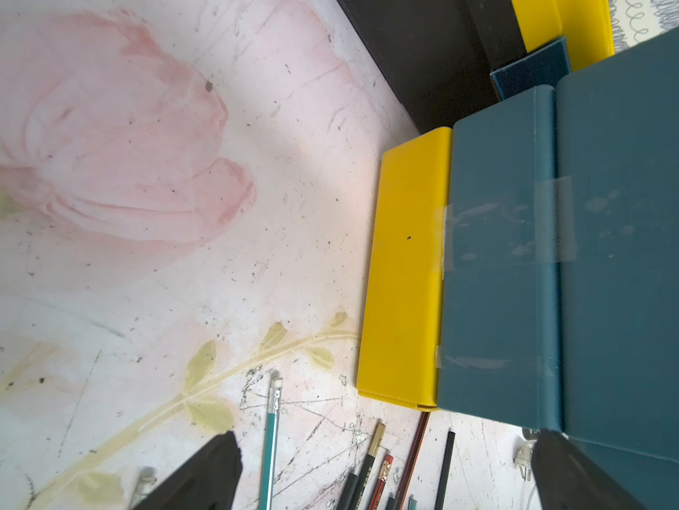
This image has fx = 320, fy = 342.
Is the yellow lowest drawer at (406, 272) located at the right of the gripper, in this picture?
A: No
B: Yes
B
Depth reading at the yellow lowest drawer?
A: 6 centimeters
B: 3 centimeters
C: 12 centimeters
D: 24 centimeters
D
